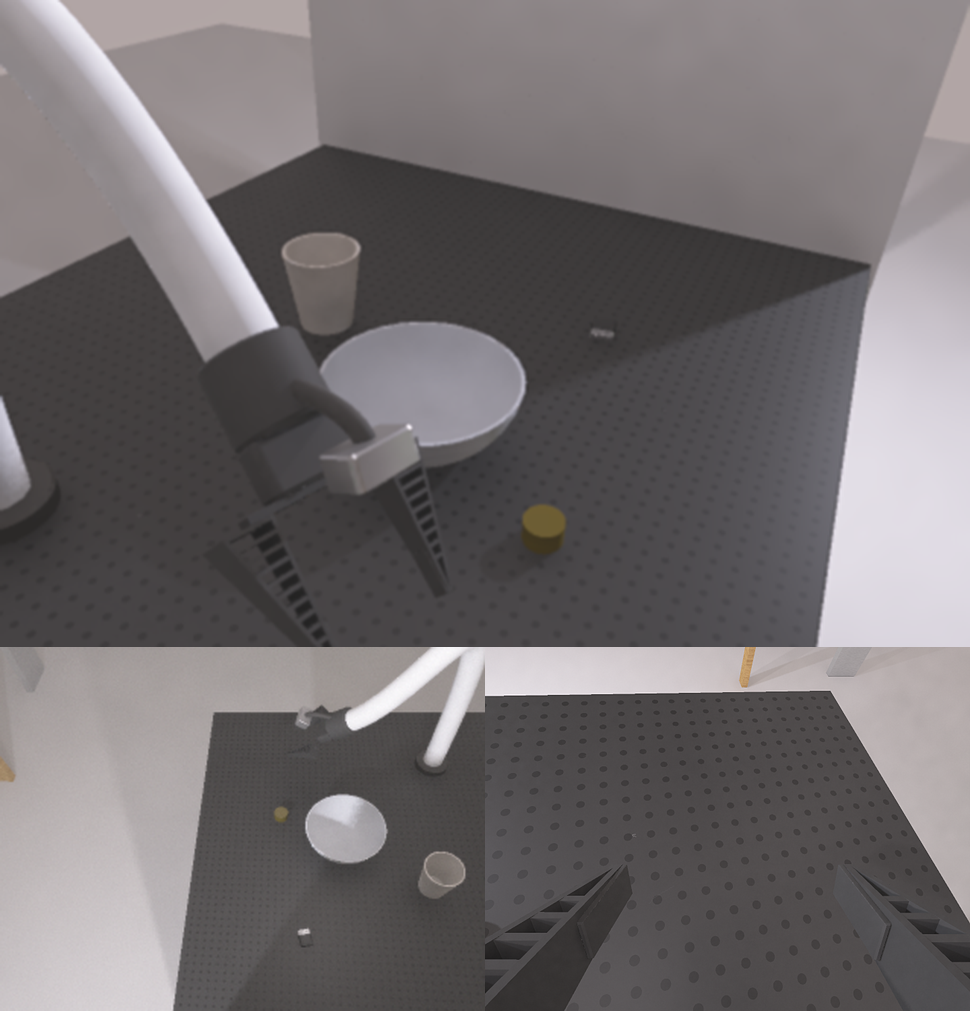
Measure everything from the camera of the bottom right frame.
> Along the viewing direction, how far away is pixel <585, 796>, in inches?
8.2
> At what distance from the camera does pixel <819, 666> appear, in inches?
75.9
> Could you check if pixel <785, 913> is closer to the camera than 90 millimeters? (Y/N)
N
